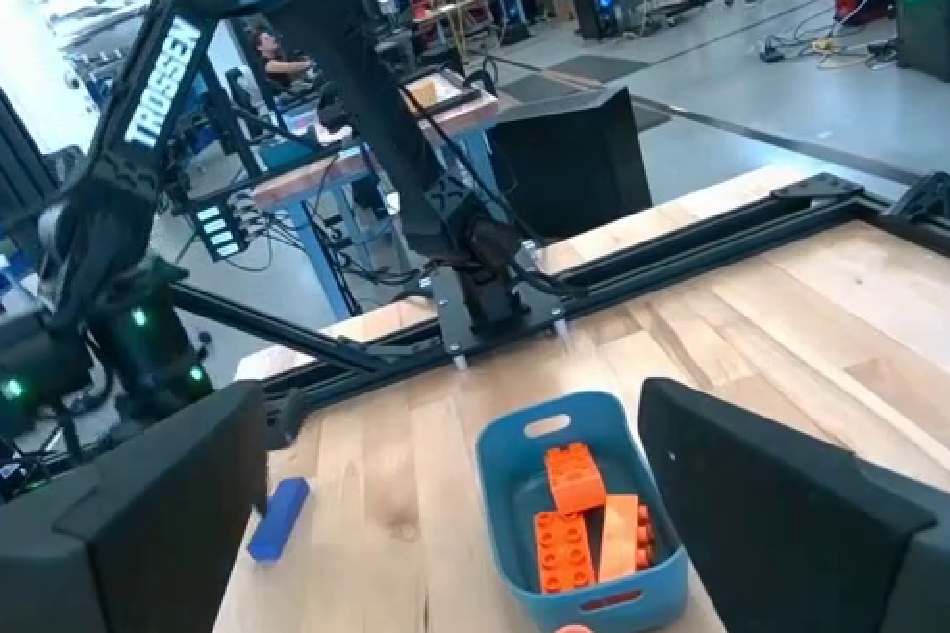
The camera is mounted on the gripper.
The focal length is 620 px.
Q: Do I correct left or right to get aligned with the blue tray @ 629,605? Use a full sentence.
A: To center on the blue tray @ 629,605, the arm must translate right.
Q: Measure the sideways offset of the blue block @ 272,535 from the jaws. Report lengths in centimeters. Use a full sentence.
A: Measured left/right from the fingertips, the blue block @ 272,535 sits 11.7cm left.
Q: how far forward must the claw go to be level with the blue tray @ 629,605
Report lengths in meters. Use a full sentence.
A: The blue tray @ 629,605 lies ahead of the gripper tips, along the gripper axis, by 0.142m.
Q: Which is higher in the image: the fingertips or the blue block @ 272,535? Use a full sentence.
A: In the image, the fingertips appear higher than the blue block @ 272,535.
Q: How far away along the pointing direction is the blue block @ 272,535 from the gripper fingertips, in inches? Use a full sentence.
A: Along where the gripper points, the separation between its tips and the blue block @ 272,535 is 11.9in.
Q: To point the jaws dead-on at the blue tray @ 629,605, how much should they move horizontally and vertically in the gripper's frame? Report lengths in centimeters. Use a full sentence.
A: The sideways and vertical offset from the gripper's axis to the blue tray @ 629,605 is 10.4cm right and 20.1cm down.
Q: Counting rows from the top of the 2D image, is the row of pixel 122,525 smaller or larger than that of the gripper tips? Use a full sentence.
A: The row number is larger for pixel 122,525.
